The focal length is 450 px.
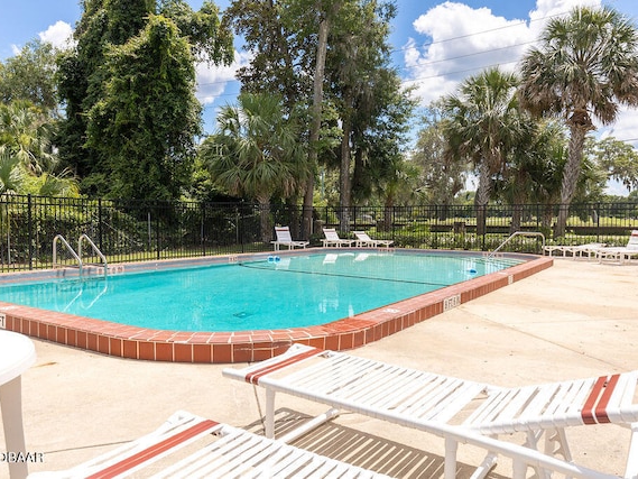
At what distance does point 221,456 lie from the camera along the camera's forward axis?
5.08 ft

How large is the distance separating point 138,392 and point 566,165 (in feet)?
54.0

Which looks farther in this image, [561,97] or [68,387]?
[561,97]

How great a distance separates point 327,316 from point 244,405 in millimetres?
3272

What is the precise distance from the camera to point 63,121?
18.6 metres

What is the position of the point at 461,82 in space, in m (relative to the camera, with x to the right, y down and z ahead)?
(5.45, -6.01, 17.51)

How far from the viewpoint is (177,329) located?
5.27 metres

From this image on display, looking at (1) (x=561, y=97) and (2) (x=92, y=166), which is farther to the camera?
(2) (x=92, y=166)

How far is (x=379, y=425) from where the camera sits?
2.46 m

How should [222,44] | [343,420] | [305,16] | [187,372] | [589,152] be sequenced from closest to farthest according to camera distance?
[343,420] < [187,372] < [305,16] < [222,44] < [589,152]

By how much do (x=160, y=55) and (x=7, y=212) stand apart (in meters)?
8.75

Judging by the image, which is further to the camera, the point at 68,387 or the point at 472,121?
the point at 472,121

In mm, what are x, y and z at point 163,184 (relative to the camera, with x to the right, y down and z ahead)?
(-5773, -2032, 16665)

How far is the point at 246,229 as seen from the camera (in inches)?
654

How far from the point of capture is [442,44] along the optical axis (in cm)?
2391

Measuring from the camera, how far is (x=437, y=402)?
6.60ft

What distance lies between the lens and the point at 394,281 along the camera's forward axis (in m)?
8.80

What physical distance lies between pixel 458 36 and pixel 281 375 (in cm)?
2455

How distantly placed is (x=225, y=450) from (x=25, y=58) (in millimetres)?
32347

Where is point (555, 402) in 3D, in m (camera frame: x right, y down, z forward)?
(0.88, 0.60, 1.71)

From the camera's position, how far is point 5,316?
4.43 m

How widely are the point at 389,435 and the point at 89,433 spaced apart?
155cm

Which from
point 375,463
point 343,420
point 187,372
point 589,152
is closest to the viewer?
point 375,463
